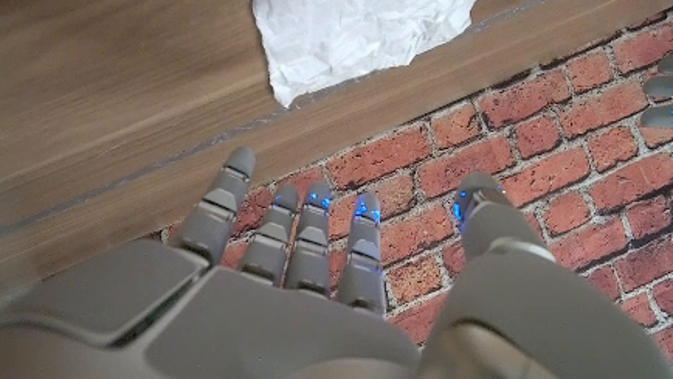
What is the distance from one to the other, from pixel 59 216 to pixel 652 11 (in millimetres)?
958

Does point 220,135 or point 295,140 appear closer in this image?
point 220,135

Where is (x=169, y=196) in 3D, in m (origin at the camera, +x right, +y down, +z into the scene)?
(-0.216, 0.009, 0.451)

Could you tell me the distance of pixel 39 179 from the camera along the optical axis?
0.278 m

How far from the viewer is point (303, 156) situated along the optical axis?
0.548 m

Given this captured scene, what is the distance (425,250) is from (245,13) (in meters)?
0.481

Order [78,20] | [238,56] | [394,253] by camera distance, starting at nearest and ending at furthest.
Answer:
[78,20], [238,56], [394,253]

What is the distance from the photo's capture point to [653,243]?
0.606m

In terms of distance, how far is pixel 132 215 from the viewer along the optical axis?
1.506 feet

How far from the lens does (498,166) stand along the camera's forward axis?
24.29 inches

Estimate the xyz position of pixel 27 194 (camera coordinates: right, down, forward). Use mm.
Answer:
(-259, 5, 294)

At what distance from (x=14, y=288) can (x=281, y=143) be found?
0.486 m

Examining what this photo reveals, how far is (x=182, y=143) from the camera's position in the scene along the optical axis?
327 mm

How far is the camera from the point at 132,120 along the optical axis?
0.258 m

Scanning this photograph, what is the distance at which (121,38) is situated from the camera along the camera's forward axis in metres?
0.186

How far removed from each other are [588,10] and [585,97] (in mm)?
219

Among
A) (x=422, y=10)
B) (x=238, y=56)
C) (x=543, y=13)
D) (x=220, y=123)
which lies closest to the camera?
(x=238, y=56)

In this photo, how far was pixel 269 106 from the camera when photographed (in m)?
0.330

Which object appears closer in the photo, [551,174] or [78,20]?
[78,20]

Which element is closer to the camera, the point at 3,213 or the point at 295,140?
the point at 3,213

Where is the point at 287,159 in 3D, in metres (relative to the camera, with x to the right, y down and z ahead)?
(-0.073, -0.041, 0.525)

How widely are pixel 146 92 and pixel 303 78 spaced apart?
116 mm

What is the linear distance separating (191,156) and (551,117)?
2.015ft
